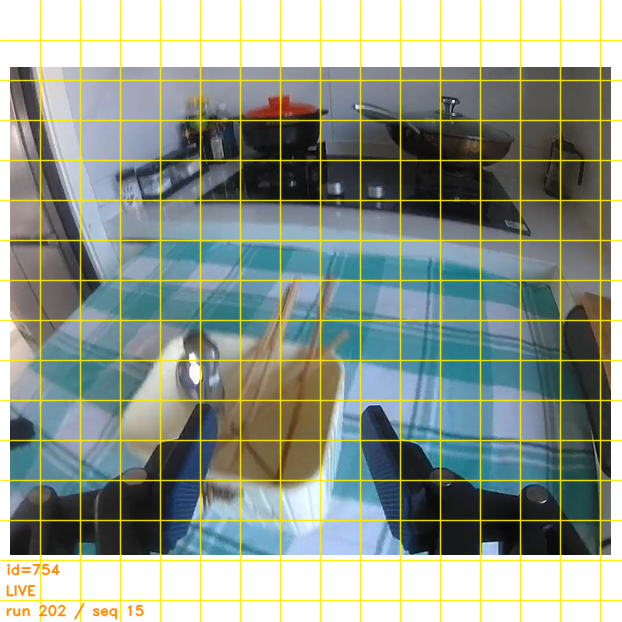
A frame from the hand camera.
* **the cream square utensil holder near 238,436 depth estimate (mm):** 294
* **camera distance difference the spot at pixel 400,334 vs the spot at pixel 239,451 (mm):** 170
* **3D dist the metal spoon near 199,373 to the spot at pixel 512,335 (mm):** 428
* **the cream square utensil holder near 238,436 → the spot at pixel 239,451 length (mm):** 14
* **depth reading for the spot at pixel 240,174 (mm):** 884
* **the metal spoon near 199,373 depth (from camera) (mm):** 300
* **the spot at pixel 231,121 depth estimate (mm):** 1023
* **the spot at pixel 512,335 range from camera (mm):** 439
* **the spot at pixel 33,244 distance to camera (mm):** 832
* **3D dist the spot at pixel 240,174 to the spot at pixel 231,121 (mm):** 320
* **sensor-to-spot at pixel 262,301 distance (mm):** 531
